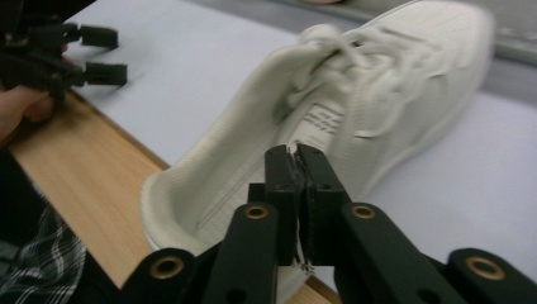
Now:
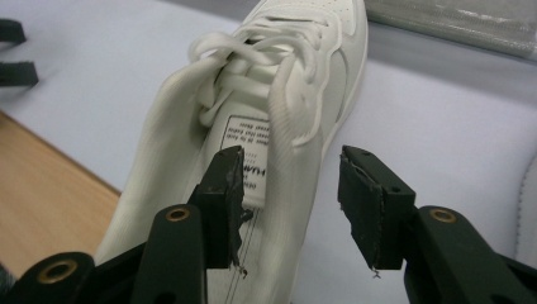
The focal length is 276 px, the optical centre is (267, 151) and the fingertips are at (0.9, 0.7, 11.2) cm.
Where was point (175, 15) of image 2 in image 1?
[254, 31]
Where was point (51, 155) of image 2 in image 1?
[131, 149]
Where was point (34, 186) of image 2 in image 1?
[115, 176]
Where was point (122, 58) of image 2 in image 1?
[203, 66]
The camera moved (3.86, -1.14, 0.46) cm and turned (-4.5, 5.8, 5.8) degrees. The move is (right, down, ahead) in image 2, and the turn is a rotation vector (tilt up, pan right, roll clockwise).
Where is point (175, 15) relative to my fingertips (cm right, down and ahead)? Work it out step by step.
Same point in image 1: (254, 31)
Lens distortion: small
With the camera's turn undone = (254, 31) rotated by (4.5, -5.8, -5.8) degrees = (211, 6)
Parallax in x = 211 - 175 = 36 px
Pixels from centre = 211 - 267 = -56 px
Depth = (focal length × move right - pixels from centre × move ahead) / parallax = (276 × 3.86 - (-56) × 0.46) / 36 = (1065.36 - (-25.76)) / 36 = 1091.12 / 36 = 30.3 cm
Right of the camera ≈ -10.2 cm
Down from the camera ≈ -15.1 cm
From the fingertips = (right, down, depth) - fingertips = (-10.2, -15.1, 30.3) - (0.9, 0.7, 11.2) = (-11.1, -15.8, 19.1) cm
Between the fingers? no
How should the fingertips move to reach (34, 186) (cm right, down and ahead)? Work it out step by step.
Same point in image 1: (115, 176)
Lens distortion: small
With the camera's turn undone = (115, 176) rotated by (4.5, -5.8, -5.8) degrees = (80, 173)
Parallax in x = 80 - 34 = 46 px
Pixels from centre = 80 - 267 = -187 px
Depth = (focal length × move right - pixels from centre × move ahead) / parallax = (276 × 3.86 - (-187) × 0.46) / 46 = (1065.36 - (-86.02)) / 46 = 1151.38 / 46 = 25.0 cm
Right of the camera ≈ -21.3 cm
Down from the camera ≈ 3.3 cm
From the fingertips = (right, down, depth) - fingertips = (-21.3, 3.3, 25.0) - (0.9, 0.7, 11.2) = (-22.2, 2.6, 13.8) cm
Between the fingers? no
